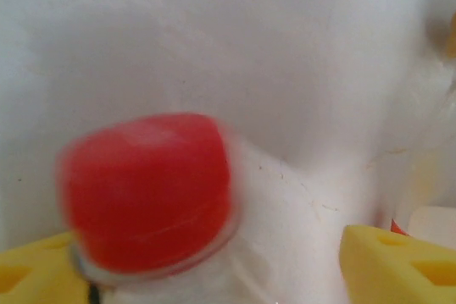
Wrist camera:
> Any idea how wide the red cap is? Use inches. Digits only.
1.7
